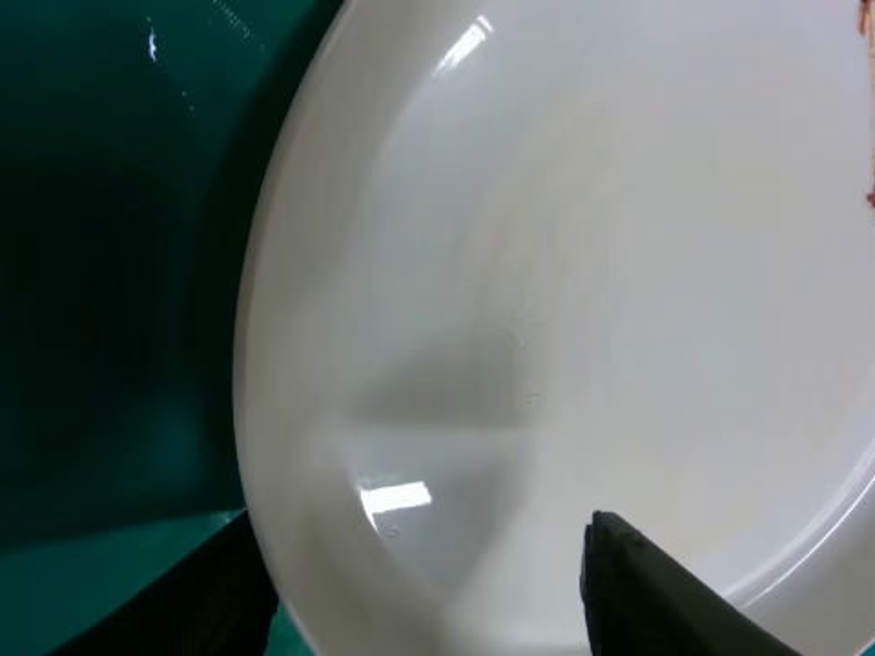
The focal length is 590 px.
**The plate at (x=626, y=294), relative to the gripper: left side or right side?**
Right.

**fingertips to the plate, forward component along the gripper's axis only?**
Approximately 3.6cm.

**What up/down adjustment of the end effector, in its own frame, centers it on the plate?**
Up: 2.8cm.

